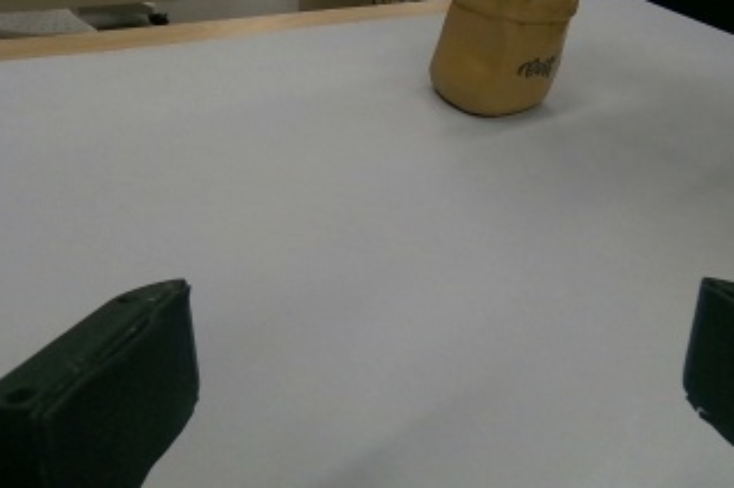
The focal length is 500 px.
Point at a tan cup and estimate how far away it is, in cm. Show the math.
Pixel: (503, 31)
Edges: (436, 52), (561, 52)
Span in the image = 561 - 436 = 125 px
Actual span ~ 7.8 cm
Depth = focal length * actual span / span in the image = 500 * 7.8 / 125 = 31.2 cm
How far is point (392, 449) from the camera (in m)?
0.154
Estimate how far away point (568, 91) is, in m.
0.375
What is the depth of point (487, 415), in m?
0.167
